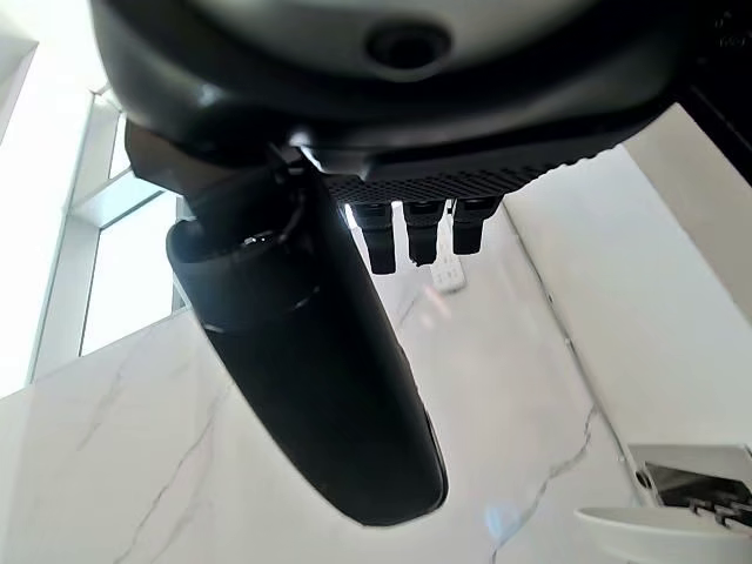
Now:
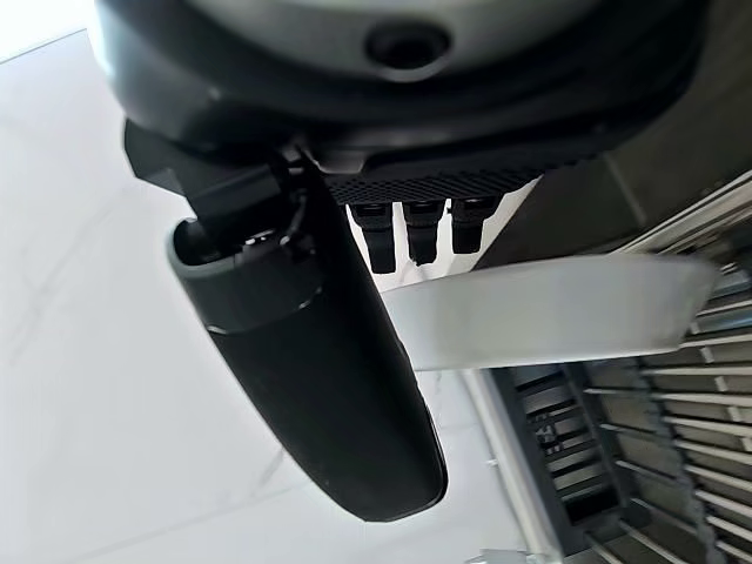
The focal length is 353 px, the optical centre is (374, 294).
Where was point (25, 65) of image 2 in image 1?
hidden
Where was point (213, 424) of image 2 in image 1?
[441, 526]
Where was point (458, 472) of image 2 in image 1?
out of view
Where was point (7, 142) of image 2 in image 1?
hidden
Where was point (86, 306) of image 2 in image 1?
hidden
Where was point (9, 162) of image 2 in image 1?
hidden
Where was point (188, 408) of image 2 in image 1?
hidden
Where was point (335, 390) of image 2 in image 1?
on the gripper
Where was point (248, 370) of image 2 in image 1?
on the gripper
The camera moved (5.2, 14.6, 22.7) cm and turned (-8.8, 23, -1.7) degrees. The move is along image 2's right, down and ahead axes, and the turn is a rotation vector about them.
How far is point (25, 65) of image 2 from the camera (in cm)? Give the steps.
Match in image 1: hidden, so can't triangulate
Depth ≈ 58.9 cm
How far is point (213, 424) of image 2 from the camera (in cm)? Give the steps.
Match in image 1: (441, 526)
Lens distortion: small
With the camera's turn undone = (441, 526) rotated by (8.8, -23, 1.7) degrees = (292, 456)
Disparity in x = 292 − 213 = 79 px
Pixels from centre = 292 − 374 = -82 px
Depth = (focal length × move right − pixels from centre × move ahead) ÷ disparity = (353 × 5.2 − (-82) × 22.7) ÷ 79 = (1835.6 − (-1861.4)) ÷ 79 = 3697 ÷ 79 = 46.8 cm
